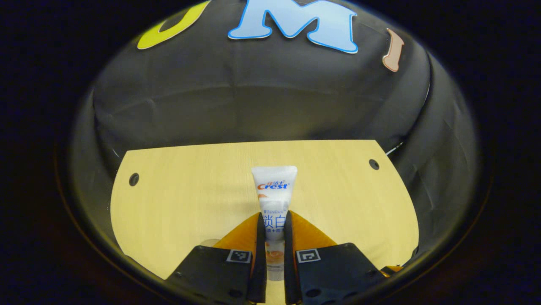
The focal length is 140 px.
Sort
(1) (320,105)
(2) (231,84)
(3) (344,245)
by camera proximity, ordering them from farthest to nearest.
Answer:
1. (1) (320,105)
2. (2) (231,84)
3. (3) (344,245)

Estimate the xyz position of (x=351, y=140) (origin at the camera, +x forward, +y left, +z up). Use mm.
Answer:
(454, -307, 65)

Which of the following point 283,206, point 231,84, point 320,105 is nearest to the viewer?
point 283,206

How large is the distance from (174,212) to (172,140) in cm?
29.8

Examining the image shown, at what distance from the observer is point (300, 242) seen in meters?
0.084

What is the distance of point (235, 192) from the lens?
0.983 ft

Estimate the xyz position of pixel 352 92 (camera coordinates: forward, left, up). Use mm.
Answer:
(336, -260, 229)

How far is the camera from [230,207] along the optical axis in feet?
0.896

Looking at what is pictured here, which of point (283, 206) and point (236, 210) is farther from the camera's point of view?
point (236, 210)

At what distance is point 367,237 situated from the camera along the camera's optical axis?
20.7 centimetres

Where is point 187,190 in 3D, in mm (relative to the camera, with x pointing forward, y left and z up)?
(279, 208, -100)

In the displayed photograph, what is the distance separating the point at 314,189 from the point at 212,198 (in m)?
0.247

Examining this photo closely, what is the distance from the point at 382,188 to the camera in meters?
0.303

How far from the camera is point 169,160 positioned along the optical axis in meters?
0.327

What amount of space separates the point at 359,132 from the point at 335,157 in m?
0.181

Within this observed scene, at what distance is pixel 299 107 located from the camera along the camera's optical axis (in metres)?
0.404

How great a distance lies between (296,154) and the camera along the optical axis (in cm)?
39.5

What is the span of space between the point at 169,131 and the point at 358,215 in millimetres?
638

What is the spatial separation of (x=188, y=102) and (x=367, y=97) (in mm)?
557

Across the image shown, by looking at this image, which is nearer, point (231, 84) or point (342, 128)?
point (231, 84)

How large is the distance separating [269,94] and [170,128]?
345mm

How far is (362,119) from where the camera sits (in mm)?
390

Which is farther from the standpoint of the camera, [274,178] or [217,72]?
[217,72]
